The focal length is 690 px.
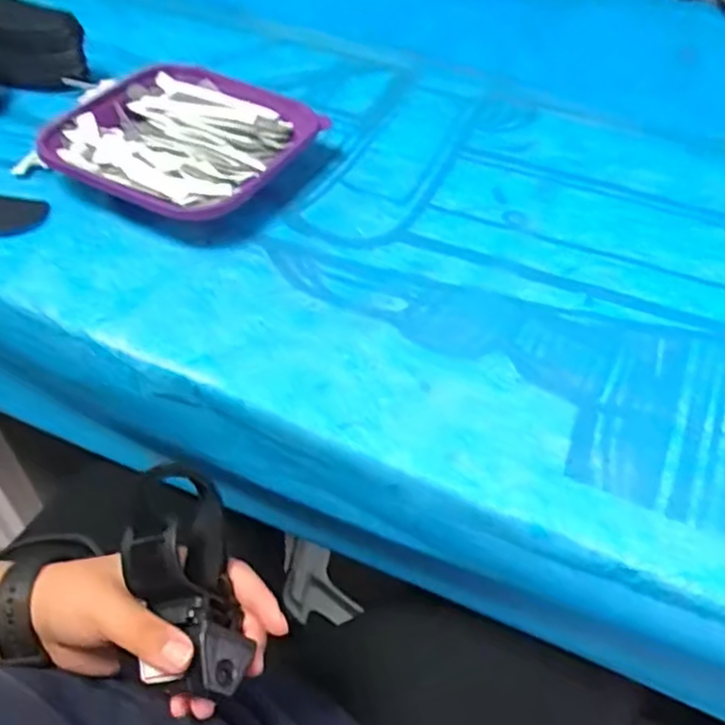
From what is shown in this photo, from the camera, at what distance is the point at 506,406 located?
450mm

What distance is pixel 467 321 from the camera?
50.4 cm

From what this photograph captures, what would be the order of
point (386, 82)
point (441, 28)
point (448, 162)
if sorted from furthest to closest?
point (441, 28) > point (386, 82) > point (448, 162)

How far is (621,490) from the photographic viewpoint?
41.6 cm

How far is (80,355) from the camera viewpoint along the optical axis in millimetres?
480

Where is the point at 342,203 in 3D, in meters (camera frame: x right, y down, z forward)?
(-0.017, -0.136, 0.592)

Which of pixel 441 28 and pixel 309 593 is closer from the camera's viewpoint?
pixel 441 28

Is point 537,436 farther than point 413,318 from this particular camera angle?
No

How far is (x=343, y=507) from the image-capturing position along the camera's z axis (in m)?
0.46

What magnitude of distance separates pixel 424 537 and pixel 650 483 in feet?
0.47

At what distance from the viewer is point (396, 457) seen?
1.369ft

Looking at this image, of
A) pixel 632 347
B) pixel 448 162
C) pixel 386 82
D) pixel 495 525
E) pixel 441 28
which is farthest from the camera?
pixel 441 28

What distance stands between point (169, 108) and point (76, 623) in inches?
17.76

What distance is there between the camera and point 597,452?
434 millimetres

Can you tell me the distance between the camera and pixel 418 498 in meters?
0.42

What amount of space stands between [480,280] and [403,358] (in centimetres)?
10.7

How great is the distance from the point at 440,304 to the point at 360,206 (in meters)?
0.13

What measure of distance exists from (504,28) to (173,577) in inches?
32.05

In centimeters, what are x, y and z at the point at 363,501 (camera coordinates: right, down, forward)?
(0.1, 9.0, 44.6)

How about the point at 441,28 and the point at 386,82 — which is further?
the point at 441,28

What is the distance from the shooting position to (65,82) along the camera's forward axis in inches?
26.79

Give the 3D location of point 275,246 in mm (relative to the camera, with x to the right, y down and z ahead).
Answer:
(-69, -93, 552)

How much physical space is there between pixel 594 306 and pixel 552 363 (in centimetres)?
7.5
